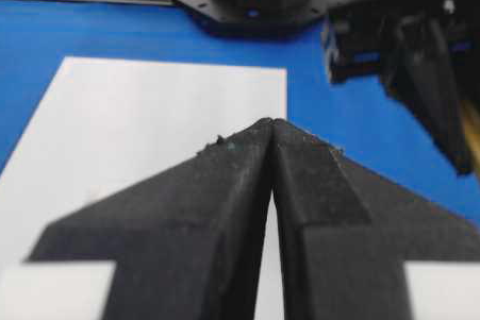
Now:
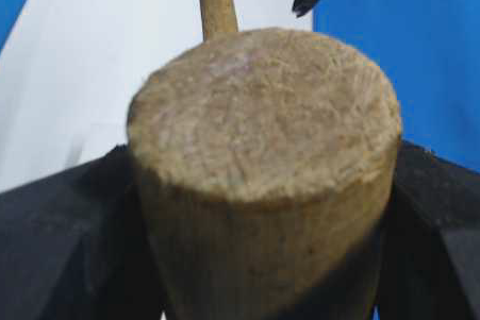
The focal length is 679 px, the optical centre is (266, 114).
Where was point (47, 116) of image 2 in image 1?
[63, 180]
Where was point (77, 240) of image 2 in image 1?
on the gripper
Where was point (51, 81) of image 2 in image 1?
[66, 153]
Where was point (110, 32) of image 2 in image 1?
[115, 116]
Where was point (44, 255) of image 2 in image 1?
on the gripper
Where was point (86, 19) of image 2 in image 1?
[96, 106]
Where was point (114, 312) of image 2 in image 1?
on the gripper
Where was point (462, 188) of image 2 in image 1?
on the gripper
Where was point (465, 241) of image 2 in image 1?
on the gripper
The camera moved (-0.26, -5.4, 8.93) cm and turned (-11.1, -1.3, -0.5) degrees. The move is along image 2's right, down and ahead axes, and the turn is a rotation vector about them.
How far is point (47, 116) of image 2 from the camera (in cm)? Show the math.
Match in image 1: (63, 180)
Lens distortion: small
Corrected for the turn = (63, 180) rotated by (11.1, 1.3, 0.5) degrees = (80, 46)
Shift in y = 46 − 116 = -70 px
Pixels from centre = 46 − 114 = -68 px
Depth = (focal length × move down − pixels from centre × move ahead) ÷ shift = (679 × (-5.4) − (-68) × 8.93) ÷ (-70) = (-3666.6 − (-607.24)) ÷ (-70) = -3059.36 ÷ (-70) = 43.7 cm
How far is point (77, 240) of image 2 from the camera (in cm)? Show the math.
Match in image 1: it moves with the camera, so can't triangulate
Estimated depth ≈ 9.5 cm
